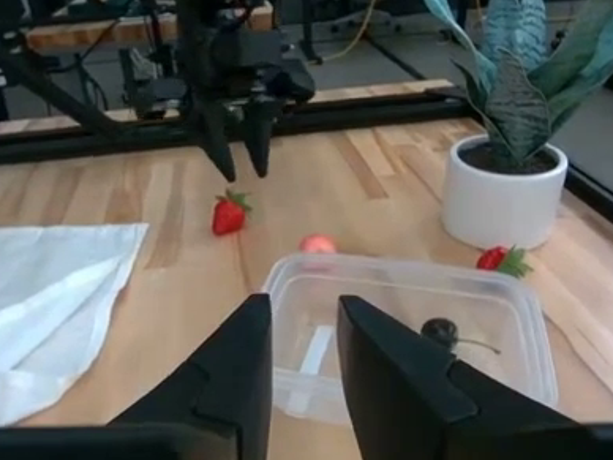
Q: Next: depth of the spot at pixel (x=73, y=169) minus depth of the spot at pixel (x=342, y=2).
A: -4067mm
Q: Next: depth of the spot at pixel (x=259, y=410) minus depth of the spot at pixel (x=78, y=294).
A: -340mm
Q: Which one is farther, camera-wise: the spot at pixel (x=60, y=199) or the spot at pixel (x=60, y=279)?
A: the spot at pixel (x=60, y=199)
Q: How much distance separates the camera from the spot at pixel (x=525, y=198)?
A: 444mm
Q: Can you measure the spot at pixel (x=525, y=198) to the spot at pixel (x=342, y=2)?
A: 4733mm
